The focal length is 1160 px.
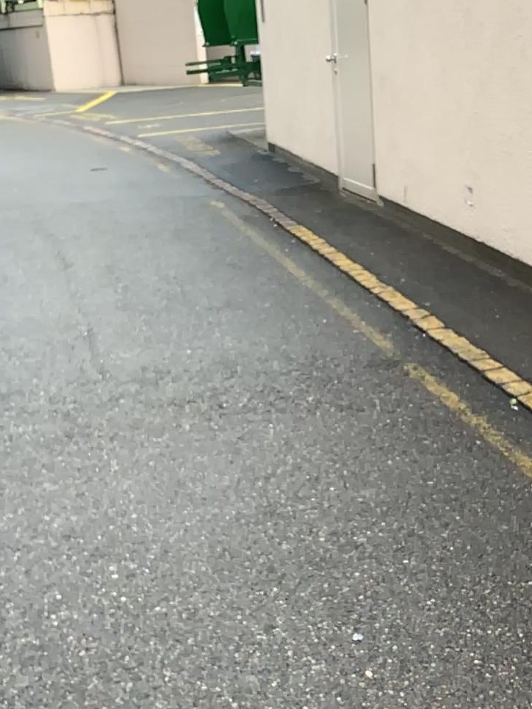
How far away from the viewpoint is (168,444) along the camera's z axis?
442 centimetres

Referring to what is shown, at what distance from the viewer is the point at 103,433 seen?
180 inches

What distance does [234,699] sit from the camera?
9.13 feet

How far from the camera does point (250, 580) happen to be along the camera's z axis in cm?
336

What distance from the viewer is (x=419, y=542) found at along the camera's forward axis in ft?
11.7

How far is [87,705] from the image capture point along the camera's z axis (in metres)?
2.79

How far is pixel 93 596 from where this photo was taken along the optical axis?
10.8 ft

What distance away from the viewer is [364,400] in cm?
477
